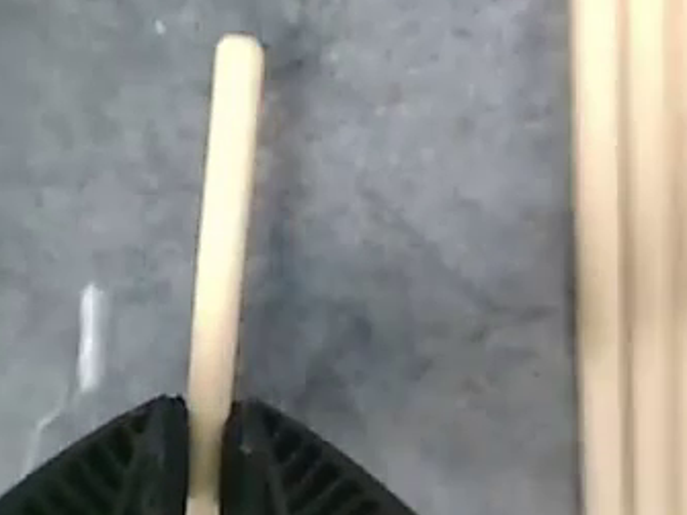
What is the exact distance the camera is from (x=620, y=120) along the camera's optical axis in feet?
0.416

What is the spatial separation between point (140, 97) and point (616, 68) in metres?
0.063

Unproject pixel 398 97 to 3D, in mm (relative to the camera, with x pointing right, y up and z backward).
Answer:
(7, 22, -126)

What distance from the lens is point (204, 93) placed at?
0.124 m

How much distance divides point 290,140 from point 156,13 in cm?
2.4

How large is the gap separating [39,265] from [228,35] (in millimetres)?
42

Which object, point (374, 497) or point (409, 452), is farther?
point (409, 452)

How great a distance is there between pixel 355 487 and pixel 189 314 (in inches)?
1.47

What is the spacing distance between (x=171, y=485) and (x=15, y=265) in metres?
0.039

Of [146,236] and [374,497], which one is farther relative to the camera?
[146,236]

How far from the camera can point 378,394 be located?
0.448 ft

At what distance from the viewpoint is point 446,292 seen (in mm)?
134

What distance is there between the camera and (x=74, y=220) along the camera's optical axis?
12.7cm

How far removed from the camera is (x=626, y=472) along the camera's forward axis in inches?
5.50

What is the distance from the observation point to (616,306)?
5.24 inches

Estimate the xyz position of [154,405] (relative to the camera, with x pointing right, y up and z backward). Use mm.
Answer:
(-26, -20, -126)

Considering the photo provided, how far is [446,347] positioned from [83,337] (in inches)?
2.07

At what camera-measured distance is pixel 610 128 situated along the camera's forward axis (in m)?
0.127

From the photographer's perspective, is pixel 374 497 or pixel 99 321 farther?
pixel 99 321

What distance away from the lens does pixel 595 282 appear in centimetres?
13.2

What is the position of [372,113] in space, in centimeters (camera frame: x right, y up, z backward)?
(0.4, 2.0, -12.7)
